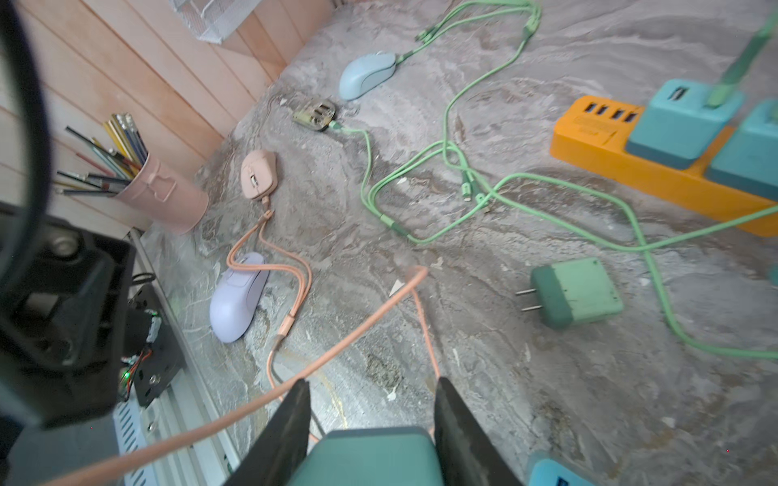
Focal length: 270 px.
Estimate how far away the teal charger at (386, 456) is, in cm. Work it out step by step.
Real span ≈ 3.6 cm
Opposite edges: (306, 456), (437, 456)
Span in the image = 437 - 306 = 131 px
Depth = focal length × real span / span in the image = 270 × 3.6 / 131 = 7.4 cm
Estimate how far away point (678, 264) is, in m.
0.20
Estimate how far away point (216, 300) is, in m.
0.34
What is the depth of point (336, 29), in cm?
63.4
